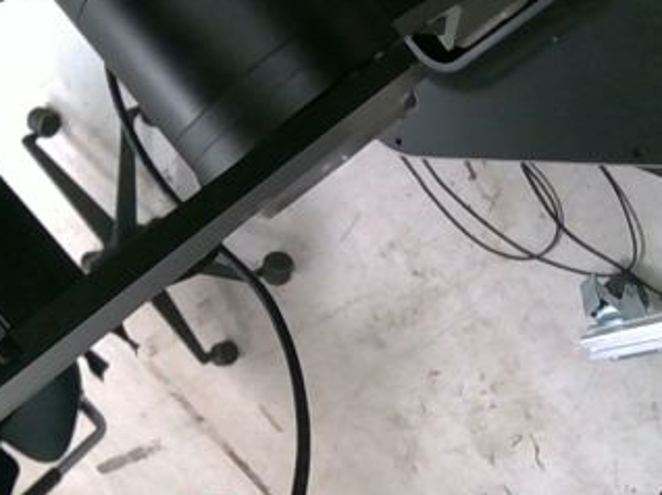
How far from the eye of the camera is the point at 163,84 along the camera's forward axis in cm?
36.8

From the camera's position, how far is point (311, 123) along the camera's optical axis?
344 millimetres

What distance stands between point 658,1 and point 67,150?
58.88 inches

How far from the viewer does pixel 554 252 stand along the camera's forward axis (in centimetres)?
129.1

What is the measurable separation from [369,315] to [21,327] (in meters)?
1.41

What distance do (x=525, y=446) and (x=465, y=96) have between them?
0.98m

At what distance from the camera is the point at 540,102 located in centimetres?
79.7

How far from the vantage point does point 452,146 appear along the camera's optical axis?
34.29 inches

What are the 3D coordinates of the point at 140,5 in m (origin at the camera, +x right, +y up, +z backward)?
(-0.080, 0.101, -0.355)

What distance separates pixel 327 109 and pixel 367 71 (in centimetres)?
3.2

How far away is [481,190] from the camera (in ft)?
4.31

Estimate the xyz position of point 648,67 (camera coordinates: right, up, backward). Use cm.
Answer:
(29.0, 16.3, -73.4)

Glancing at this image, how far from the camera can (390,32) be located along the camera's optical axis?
38.5 cm

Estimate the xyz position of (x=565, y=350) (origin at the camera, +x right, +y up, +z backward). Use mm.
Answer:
(415, -182, -1391)

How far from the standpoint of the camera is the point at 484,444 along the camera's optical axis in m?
1.67

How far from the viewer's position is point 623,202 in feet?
3.84

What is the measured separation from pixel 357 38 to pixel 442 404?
1.39m

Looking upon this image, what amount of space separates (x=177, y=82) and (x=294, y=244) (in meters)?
1.32
